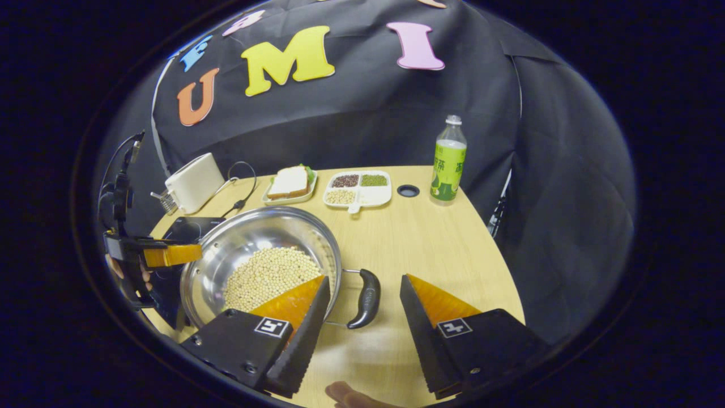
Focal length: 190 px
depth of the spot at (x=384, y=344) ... 6.5 in.
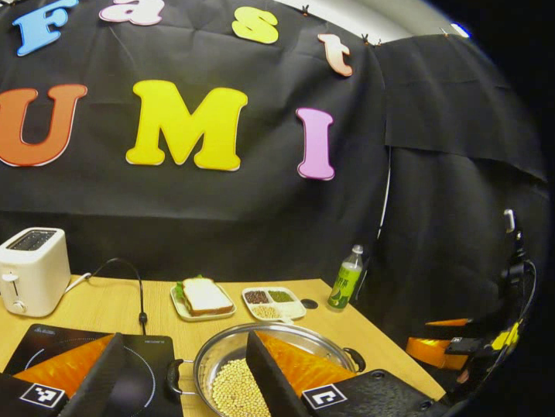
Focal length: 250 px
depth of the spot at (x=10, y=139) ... 14.4 in.
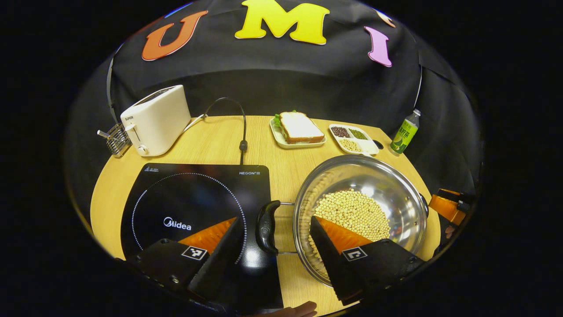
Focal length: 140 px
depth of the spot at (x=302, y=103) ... 20.2 in.
